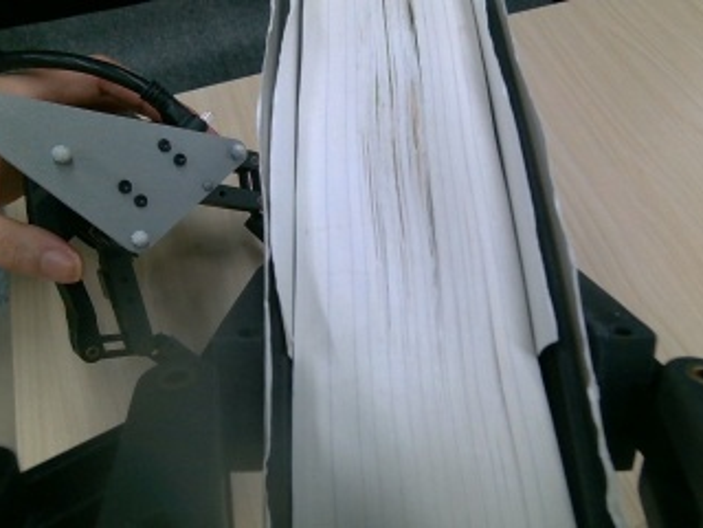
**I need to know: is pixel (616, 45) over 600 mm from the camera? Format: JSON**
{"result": false}

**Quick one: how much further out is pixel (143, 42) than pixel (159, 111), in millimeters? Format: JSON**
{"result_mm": 1152}

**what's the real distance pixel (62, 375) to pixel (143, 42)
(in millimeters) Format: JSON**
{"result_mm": 1339}

